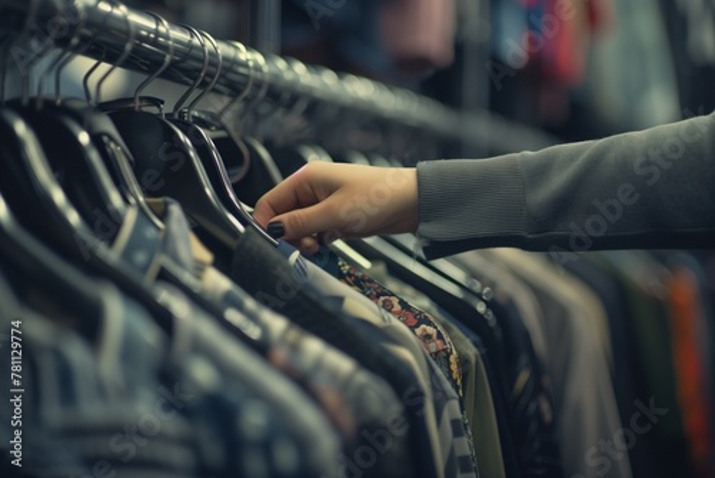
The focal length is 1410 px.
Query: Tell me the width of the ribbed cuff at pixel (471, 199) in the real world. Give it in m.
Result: 0.081
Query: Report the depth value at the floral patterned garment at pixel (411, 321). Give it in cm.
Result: 101.6
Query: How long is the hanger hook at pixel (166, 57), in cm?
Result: 6.9
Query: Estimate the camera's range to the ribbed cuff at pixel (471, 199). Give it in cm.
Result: 111.2
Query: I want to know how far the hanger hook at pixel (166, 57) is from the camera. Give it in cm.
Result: 104.4
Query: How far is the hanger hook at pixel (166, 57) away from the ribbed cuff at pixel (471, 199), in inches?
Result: 10.3
